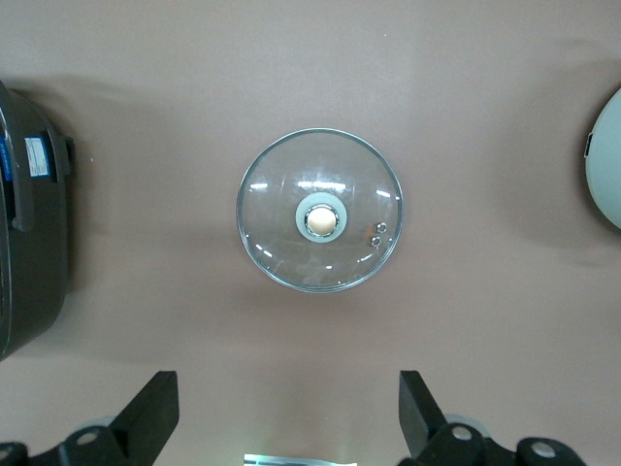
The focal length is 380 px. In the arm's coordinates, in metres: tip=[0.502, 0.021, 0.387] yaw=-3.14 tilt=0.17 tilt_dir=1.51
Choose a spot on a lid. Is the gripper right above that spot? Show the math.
Lid: pixel (320, 209)
Spot straight below the gripper: (307, 219)
Gap right in the picture ≈ 0.017 m
Gap up in the picture ≈ 0.013 m
Picture right, in the arm's axes = (cos(yaw), sin(yaw)) = (cos(-3.14), sin(-3.14)) = (-1.000, -0.002)
Picture up, in the arm's axes = (-sin(yaw), cos(yaw)) = (0.002, -1.000)
Move = gap right · picture right + gap up · picture up = 0.017 · (-1.000, -0.002) + 0.013 · (0.002, -1.000) = (-0.017, -0.013) m
Target = tip + move = (0.502, 0.021) + (-0.017, -0.013) = (0.485, 0.008) m
Length of the move = √((-0.017)² + (-0.013)²) = 0.021 m
Lined up (within 0.02 m)? 0.021 ≥ 0.02, so no
